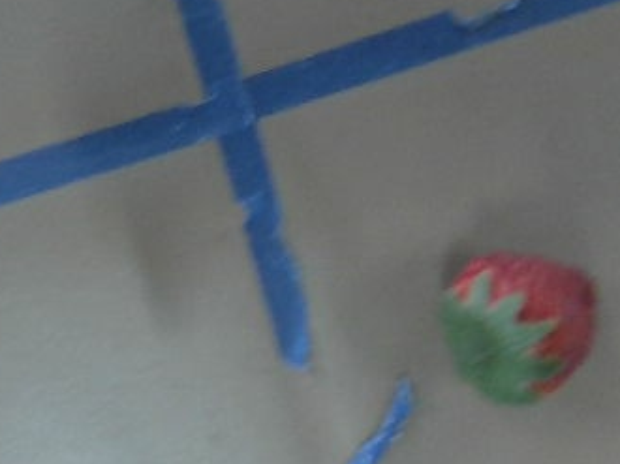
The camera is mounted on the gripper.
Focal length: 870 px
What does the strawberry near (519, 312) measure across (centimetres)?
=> 3.0 cm.
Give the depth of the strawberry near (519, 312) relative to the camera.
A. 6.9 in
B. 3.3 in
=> A.
